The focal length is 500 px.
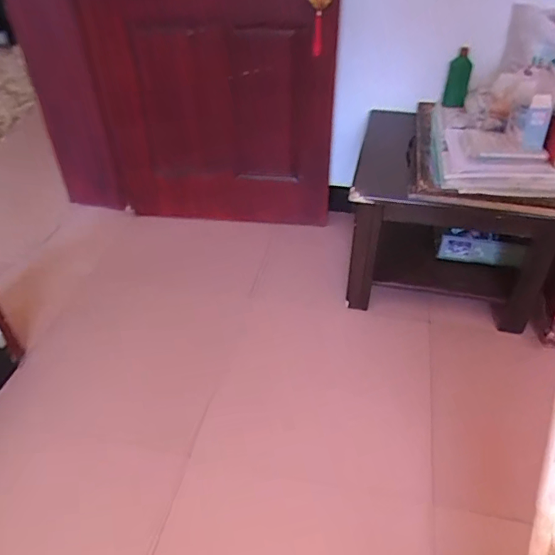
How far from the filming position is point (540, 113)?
1144 millimetres

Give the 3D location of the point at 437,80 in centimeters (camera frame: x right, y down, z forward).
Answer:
(57.9, -71.2, 180.0)

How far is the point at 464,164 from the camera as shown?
123.3 centimetres

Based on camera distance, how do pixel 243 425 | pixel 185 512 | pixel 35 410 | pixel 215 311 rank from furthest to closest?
pixel 215 311
pixel 35 410
pixel 243 425
pixel 185 512

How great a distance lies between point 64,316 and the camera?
1.613 meters

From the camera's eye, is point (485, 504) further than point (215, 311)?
No

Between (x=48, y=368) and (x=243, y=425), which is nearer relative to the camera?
(x=243, y=425)

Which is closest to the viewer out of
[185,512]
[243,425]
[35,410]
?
[185,512]

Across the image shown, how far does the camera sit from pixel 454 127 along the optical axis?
1.360 metres

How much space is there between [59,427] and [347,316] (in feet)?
3.123

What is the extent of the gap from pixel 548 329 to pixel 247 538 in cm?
98.2

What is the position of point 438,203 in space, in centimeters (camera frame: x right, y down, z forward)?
(40.4, -18.6, 125.0)

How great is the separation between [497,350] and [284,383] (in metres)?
0.617

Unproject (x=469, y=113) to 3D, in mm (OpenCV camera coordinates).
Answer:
(550, -467, 1425)

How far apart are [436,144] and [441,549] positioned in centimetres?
102.5

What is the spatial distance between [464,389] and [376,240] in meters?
0.474

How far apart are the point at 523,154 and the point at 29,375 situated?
1504 millimetres

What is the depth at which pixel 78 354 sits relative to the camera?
160.5 cm

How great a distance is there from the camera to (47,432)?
4.946 feet

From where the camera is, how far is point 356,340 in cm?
153.2

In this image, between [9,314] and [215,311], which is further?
[215,311]

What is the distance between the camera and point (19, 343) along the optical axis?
149.3 cm

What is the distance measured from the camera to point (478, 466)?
1247 millimetres
